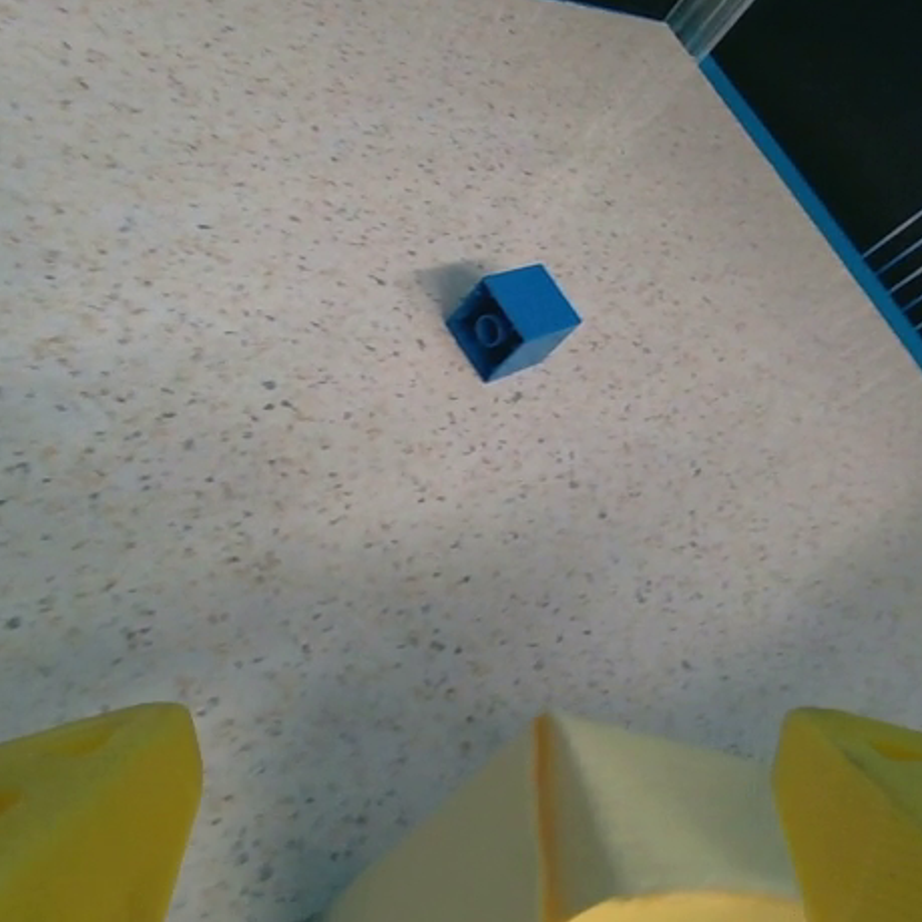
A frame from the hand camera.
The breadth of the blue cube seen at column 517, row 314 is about 4.7 cm.
